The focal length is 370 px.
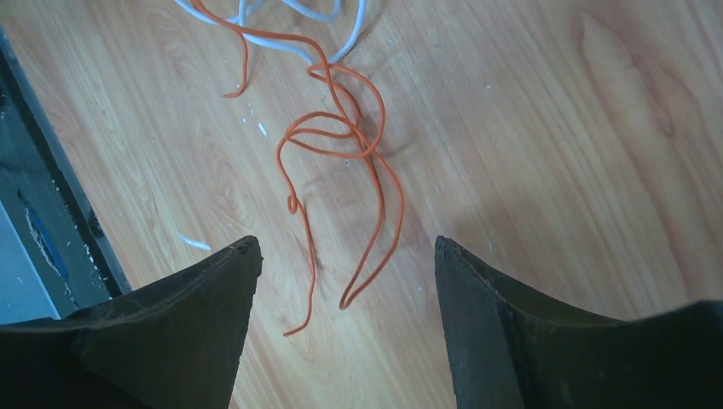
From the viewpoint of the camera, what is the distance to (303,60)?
0.173m

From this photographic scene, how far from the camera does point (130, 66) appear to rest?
0.236m

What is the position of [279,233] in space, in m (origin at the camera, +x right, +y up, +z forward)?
(-0.045, -0.018, 0.209)

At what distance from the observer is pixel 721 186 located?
113 mm

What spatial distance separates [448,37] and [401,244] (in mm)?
91

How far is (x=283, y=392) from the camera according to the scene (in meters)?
0.246

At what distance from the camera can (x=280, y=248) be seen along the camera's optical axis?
0.212m

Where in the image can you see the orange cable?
[341, 136]

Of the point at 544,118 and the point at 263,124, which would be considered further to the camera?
the point at 263,124

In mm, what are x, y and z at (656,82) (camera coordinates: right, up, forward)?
(94, 38, 114)

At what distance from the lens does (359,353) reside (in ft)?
0.667

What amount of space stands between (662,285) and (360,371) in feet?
0.486

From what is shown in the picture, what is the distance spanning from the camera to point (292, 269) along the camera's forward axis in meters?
0.212

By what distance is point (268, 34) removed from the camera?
17.8 cm

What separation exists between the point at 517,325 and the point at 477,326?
0.079 feet

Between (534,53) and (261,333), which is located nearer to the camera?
(534,53)

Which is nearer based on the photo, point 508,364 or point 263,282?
point 508,364

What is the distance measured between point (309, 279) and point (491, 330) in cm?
14.0
